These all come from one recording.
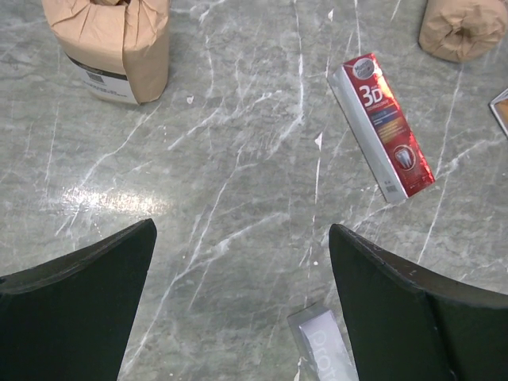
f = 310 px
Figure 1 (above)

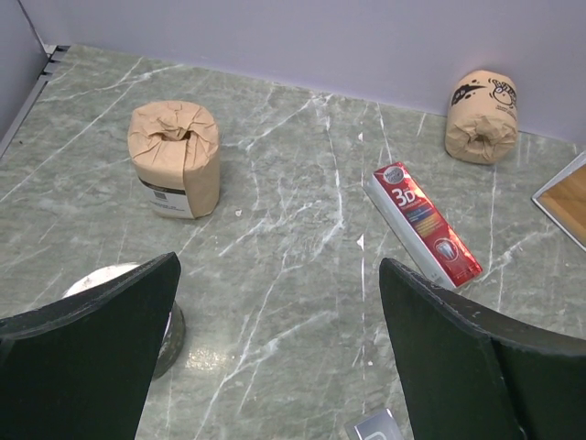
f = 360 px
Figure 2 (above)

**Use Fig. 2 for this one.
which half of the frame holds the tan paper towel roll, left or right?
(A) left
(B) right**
(B)

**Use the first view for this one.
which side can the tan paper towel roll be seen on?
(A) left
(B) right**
(A)

